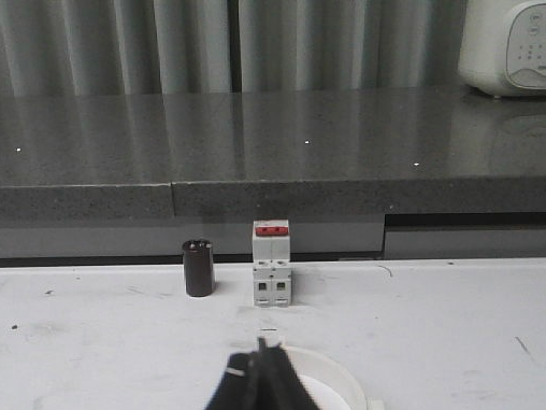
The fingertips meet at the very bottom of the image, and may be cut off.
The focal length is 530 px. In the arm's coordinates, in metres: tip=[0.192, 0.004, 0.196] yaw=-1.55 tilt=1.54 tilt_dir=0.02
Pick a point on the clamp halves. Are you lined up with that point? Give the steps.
Clamp halves: pixel (334, 392)
Where the gripper would land, going straight down: below the image
Gap right in the image ≈ 0.047 m
Gap up in the image ≈ 0.230 m
Image right, in the arm's axes = (cos(yaw), sin(yaw)) = (cos(-1.55), sin(-1.55)) = (0.021, -1.000)
Image up, in the arm's axes = (-sin(yaw), cos(yaw)) = (1.000, 0.021)
Move = gap right × image right + gap up × image up = 0.047 × (0.021, -1.000) + 0.230 × (1.000, 0.021) = (0.231, -0.042) m
Target = tip + move = (0.192, 0.004) + (0.231, -0.042) = (0.423, -0.038) m
Length of the move = √(0.231² + (-0.042)²) = 0.235 m
Lined up (within 0.02 m)? 0.235 ≥ 0.02, so no
